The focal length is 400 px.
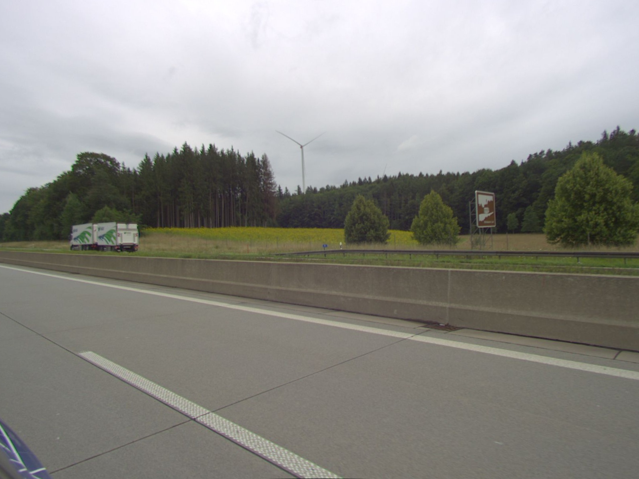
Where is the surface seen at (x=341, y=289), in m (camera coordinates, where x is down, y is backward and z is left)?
(1.07, -8.81, -0.49)

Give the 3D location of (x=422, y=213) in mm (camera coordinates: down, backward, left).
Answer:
(-2538, -40385, -10470)

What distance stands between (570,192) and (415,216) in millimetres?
14115

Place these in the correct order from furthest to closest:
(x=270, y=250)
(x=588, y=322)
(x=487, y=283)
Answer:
(x=270, y=250), (x=487, y=283), (x=588, y=322)

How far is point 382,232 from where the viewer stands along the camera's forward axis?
45.1 metres

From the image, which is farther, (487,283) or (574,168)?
(574,168)

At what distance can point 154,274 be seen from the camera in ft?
48.8

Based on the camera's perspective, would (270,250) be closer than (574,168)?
No

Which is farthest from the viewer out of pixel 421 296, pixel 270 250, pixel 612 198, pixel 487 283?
pixel 270 250

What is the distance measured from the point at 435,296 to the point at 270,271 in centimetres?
463

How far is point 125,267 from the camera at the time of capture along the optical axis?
1681cm

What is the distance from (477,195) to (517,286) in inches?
855

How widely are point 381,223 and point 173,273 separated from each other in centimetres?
3454

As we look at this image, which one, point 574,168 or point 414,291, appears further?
point 574,168

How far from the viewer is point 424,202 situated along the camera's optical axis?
40.0 meters

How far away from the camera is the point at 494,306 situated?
663cm

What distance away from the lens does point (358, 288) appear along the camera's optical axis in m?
8.51

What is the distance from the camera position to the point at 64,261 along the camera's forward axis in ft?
74.3

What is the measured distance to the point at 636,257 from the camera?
1923cm

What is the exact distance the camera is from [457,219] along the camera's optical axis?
132ft

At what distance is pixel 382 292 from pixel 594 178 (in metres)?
28.1

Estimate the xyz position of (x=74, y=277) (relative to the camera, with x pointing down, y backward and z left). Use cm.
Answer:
(171, -1835, 1126)

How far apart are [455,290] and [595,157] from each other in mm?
29395
